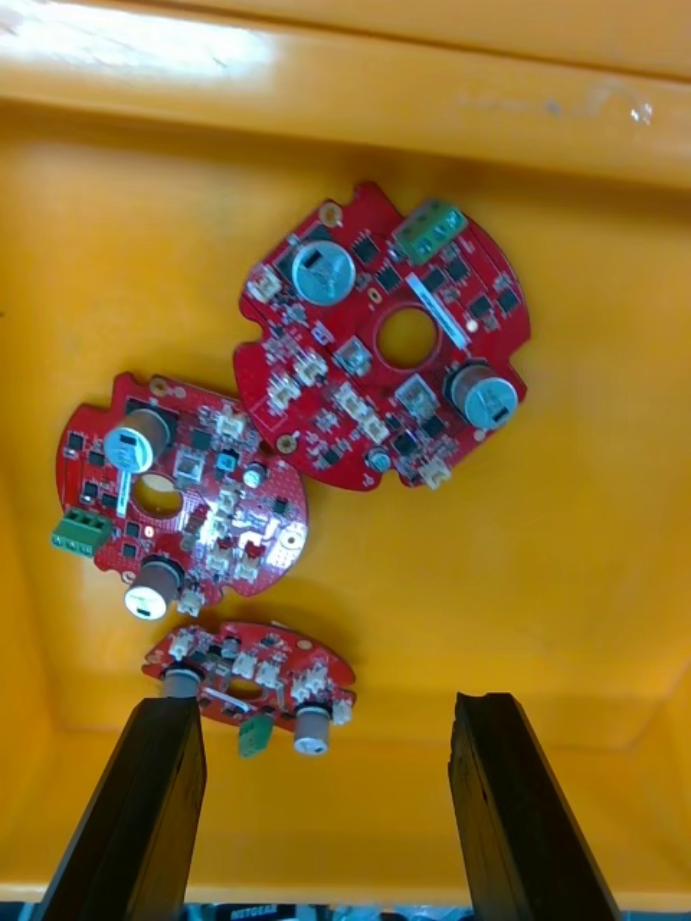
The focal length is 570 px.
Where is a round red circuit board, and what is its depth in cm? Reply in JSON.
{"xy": [327, 392], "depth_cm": 17.6}
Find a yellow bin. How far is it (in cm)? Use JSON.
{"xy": [136, 187], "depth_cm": 15.8}
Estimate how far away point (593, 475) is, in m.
0.211
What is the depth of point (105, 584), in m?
0.232
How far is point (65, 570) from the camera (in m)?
0.228
